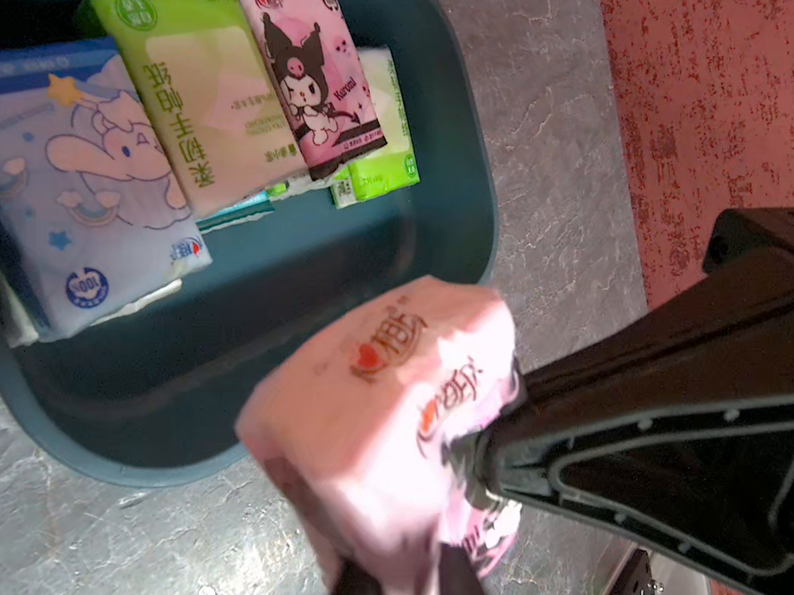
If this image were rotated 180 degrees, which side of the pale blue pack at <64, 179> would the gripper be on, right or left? Left.
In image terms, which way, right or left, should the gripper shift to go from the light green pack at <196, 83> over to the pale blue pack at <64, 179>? Left.
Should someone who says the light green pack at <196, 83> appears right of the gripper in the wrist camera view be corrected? Yes.
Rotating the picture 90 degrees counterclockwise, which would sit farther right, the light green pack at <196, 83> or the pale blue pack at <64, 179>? The pale blue pack.
